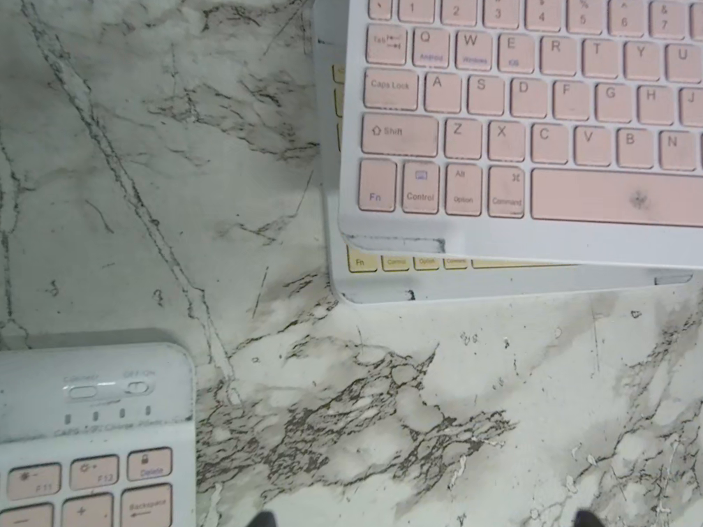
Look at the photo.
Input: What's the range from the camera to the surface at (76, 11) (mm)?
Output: Its depth is about 202 millimetres.
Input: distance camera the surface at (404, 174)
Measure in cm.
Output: The surface at (404, 174) sits about 17.0 centimetres away.
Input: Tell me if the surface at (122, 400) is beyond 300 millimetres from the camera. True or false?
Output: False
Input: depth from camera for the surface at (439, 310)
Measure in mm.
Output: It's about 227 millimetres away.
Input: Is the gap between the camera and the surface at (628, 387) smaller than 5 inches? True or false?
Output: False
